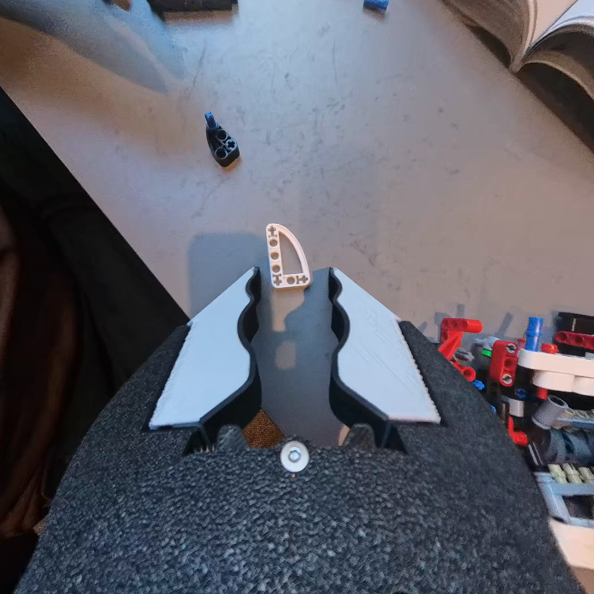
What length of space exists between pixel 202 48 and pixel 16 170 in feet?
0.76

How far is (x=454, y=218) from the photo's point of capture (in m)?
0.16

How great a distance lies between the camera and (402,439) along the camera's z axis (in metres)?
0.06

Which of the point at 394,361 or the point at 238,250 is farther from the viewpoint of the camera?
the point at 238,250

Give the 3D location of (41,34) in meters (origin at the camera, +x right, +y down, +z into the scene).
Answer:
(-0.158, -0.163, 0.155)

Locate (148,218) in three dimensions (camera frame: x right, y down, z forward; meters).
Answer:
(-0.091, -0.048, 0.153)

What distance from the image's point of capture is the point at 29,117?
15.2 centimetres

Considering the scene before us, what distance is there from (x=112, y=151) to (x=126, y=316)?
14.4cm

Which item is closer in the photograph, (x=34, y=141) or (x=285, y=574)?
(x=285, y=574)

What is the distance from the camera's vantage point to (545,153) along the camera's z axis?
6.56 inches

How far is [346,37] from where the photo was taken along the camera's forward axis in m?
0.16

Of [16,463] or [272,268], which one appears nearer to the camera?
[272,268]

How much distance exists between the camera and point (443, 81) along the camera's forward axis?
16.6cm

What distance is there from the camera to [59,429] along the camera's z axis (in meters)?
0.21

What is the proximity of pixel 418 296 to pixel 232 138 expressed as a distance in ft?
0.49

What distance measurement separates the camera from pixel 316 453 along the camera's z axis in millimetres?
52

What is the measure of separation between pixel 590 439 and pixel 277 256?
0.19 meters

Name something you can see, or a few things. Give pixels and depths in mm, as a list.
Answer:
- grey tabletop (386, 161): 162 mm
